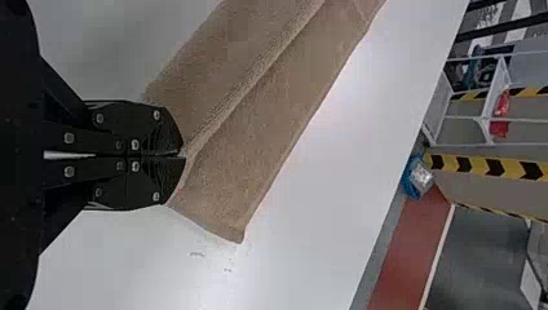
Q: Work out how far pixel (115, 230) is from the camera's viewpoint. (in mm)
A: 256 millimetres.
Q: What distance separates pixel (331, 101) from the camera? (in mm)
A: 417 millimetres.
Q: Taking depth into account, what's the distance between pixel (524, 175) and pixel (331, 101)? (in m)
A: 2.064 metres.
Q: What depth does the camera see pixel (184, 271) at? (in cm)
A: 29.7 centimetres.
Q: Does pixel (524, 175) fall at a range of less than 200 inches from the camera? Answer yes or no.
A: Yes.
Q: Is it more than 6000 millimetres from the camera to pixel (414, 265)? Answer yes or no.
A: No.
